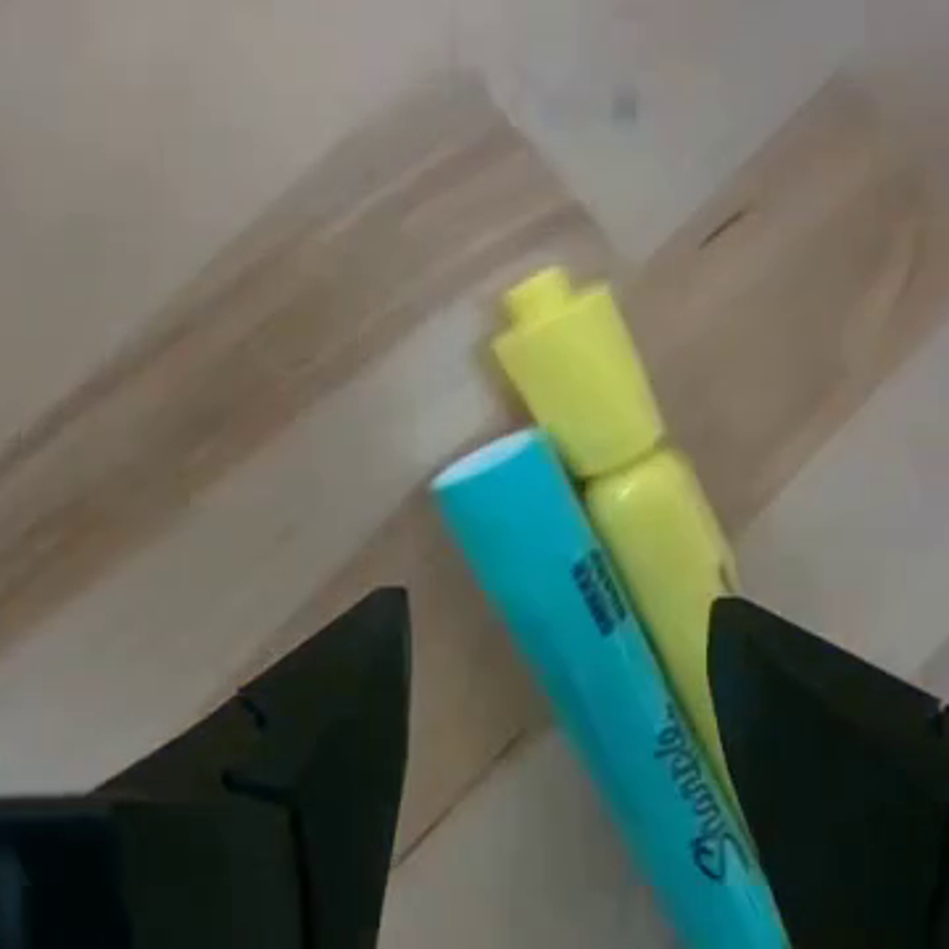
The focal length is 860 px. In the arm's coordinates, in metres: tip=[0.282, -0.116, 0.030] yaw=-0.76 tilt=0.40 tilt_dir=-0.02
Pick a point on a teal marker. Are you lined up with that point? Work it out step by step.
Teal marker: at (565, 633)
Spot straight below the gripper: (571, 631)
Error right in the image ~ -0.001 m
Error up in the image ~ -0.001 m
Image right, in the arm's axes = (cos(yaw), sin(yaw)) = (cos(-0.76), sin(-0.76)) = (0.725, -0.689)
Image up, in the arm's axes = (-sin(yaw), cos(yaw)) = (0.689, 0.725)
Move = error right * image right + error up * image up = -0.001 * (0.725, -0.689) + (-0.001) * (0.689, 0.725) = (-0.001, 0.000) m
Target = tip + move = (0.282, -0.116) + (-0.001, 0.000) = (0.281, -0.116) m
Distance to move = sqrt((-0.001)**2 + 0.000**2) = 0.001 m
Lined up (within 0.02 m)? 0.001 < 0.02, so yes
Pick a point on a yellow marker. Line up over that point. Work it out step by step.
Yellow marker: at (631, 488)
Spot straight below the gripper: (571, 631)
Error right in the image ~ 0.009 m
Error up in the image ~ 0.018 m
Image right, in the arm's axes = (cos(yaw), sin(yaw)) = (cos(-0.76), sin(-0.76)) = (0.725, -0.689)
Image up, in the arm's axes = (-sin(yaw), cos(yaw)) = (0.689, 0.725)
Move = error right * image right + error up * image up = 0.009 * (0.725, -0.689) + 0.018 * (0.689, 0.725) = (0.019, 0.007) m
Target = tip + move = (0.282, -0.116) + (0.019, 0.007) = (0.301, -0.109) m
Distance to move = sqrt(0.019**2 + 0.007**2) = 0.02025 m
Already lined up (within 0.02 m)? 0.02025 >= 0.02, so no
